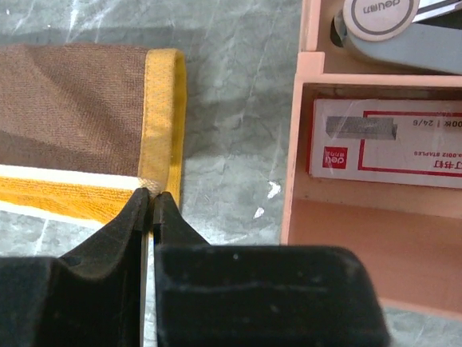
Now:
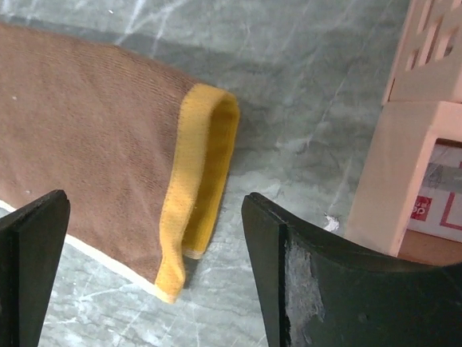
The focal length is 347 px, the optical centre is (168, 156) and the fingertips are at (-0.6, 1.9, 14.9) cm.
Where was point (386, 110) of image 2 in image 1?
[296, 74]
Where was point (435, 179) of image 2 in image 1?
[347, 130]
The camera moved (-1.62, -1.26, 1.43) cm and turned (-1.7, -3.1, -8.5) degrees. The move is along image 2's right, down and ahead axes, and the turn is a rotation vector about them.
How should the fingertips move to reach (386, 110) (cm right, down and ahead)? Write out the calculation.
In image 1: (296, 74)
Lens distortion: small
Corrected for the turn = (296, 74) rotated by (1.7, 3.1, 8.5) degrees = (331, 83)
Parallax in x = 331 − 386 = -55 px
Pixels from centre = 331 − 168 = 163 px
Depth = (focal length × move right − pixels from centre × move ahead) / parallax = (347 × (-1.62) − 163 × 1.43) / (-55) = (-562.14 − 233.09) / (-55) = -795.23 / (-55) = 14.5 cm
Right of the camera = (x − centre x) × depth / focal length = (386 − 168) × 14.5 / 347 = 9.1 cm
Down from the camera = (y − centre y) × depth / focal length = (110 − 156) × 14.5 / 347 = -1.9 cm
From the fingertips = (right, down, depth) − fingertips = (9.1, -1.9, 14.5) − (-0.6, 1.9, 14.9) = (9.7, -3.8, -0.4) cm
Between the fingers? no
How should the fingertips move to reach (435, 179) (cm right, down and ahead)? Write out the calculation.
In image 1: (347, 130)
Lens distortion: small
Corrected for the turn = (347, 130) rotated by (1.7, 3.1, 8.5) degrees = (374, 148)
Parallax in x = 374 − 435 = -61 px
Pixels from centre = 374 − 168 = 206 px
Depth = (focal length × move right − pixels from centre × move ahead) / parallax = (347 × (-1.62) − 206 × 1.43) / (-61) = (-562.14 − 294.58) / (-61) = -856.72 / (-61) = 14.0 cm
Right of the camera = (x − centre x) × depth / focal length = (435 − 168) × 14.0 / 347 = 10.8 cm
Down from the camera = (y − centre y) × depth / focal length = (179 − 156) × 14.0 / 347 = 0.9 cm
From the fingertips = (right, down, depth) − fingertips = (10.8, 0.9, 14.0) − (-0.6, 1.9, 14.9) = (11.4, -1.0, -0.9) cm
Between the fingers? no
